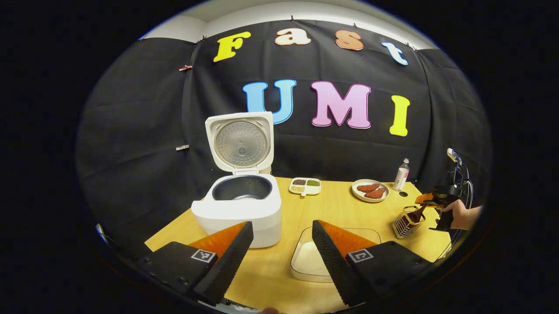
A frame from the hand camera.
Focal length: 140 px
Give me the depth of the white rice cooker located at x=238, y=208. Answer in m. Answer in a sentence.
The distance from the camera to the white rice cooker located at x=238, y=208 is 0.284m.

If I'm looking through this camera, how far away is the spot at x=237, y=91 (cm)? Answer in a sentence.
Measured from the camera, the spot at x=237, y=91 is 76.1cm away.

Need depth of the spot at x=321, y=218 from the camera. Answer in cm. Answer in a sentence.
In camera coordinates, the spot at x=321, y=218 has a depth of 46.0cm.

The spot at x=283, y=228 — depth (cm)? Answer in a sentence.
The distance from the camera to the spot at x=283, y=228 is 42.4cm.

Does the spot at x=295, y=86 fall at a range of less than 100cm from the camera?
Yep

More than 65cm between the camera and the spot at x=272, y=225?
Nope

